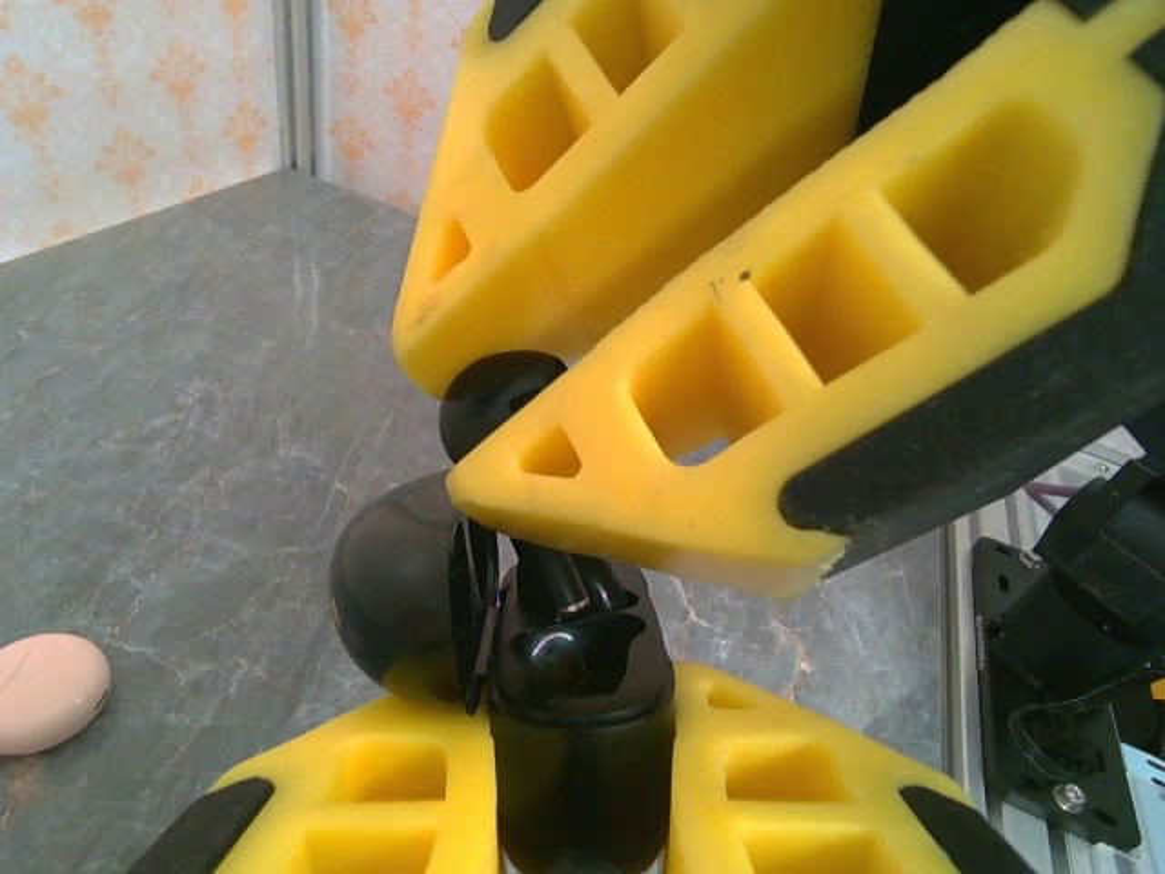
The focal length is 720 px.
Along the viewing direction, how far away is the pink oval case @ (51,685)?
Roughly 28.5 cm from the viewpoint.

